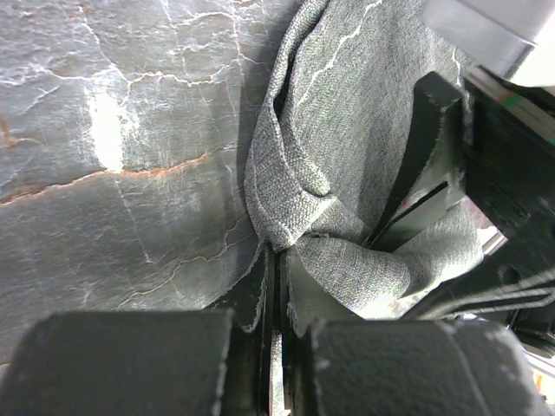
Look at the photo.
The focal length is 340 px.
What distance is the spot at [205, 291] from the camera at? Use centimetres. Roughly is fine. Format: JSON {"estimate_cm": 14}
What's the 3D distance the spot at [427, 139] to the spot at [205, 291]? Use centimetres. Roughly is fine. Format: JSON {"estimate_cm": 12}
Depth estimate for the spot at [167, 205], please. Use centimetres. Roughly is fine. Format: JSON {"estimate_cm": 12}
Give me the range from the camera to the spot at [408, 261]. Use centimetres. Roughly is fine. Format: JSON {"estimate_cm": 19}
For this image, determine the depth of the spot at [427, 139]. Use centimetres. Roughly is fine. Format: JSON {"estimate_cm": 15}
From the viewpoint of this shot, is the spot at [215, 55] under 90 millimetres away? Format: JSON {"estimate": false}
